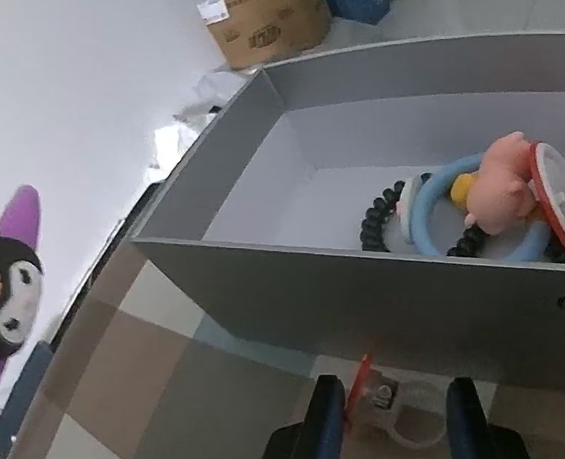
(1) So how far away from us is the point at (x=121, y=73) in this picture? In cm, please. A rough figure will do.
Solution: It's roughly 99 centimeters from the lens.
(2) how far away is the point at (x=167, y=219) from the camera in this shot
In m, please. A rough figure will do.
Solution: Depth: 0.15 meters.
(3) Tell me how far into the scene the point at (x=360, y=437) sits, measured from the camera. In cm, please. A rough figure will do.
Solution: It's roughly 13 centimeters from the lens.
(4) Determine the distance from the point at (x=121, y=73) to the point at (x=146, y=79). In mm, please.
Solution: Roughly 69 millimeters.
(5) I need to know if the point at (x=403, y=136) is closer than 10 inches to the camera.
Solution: Yes.
